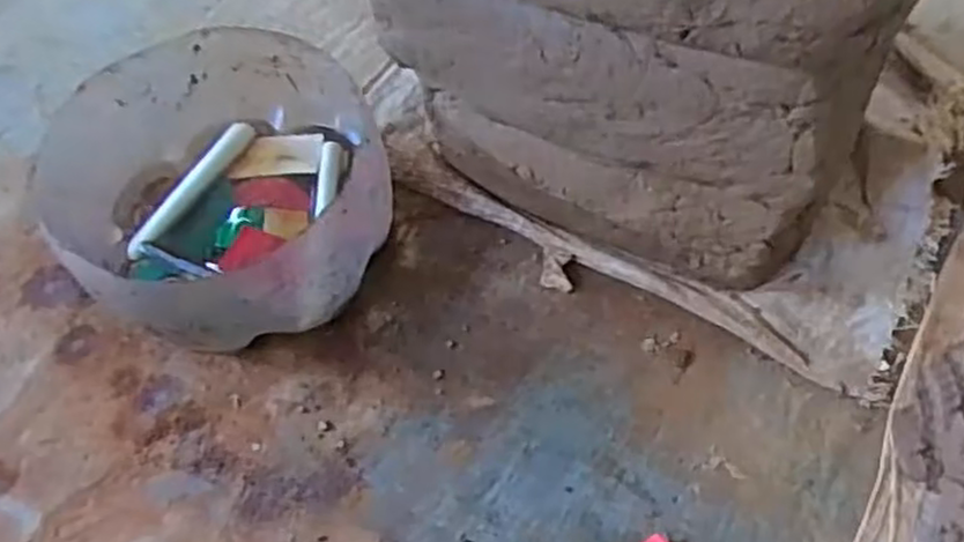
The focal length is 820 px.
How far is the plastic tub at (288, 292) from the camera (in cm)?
64.0
